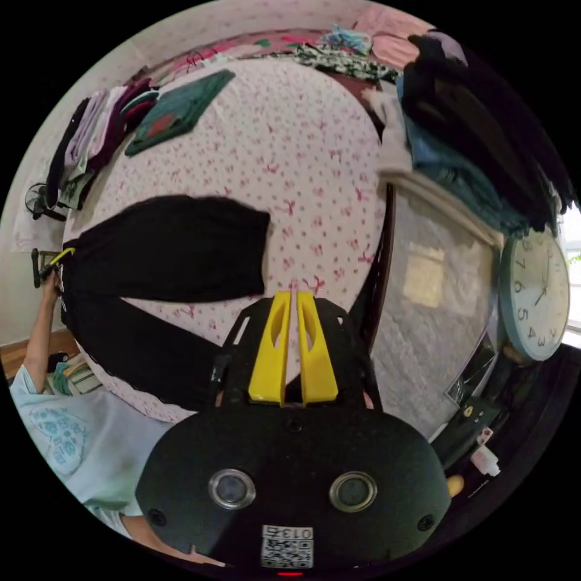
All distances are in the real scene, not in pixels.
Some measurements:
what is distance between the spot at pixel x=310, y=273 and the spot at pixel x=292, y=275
2.6 centimeters

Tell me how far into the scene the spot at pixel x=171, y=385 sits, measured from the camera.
25.9 centimeters

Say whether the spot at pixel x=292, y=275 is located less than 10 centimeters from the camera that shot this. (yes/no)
no

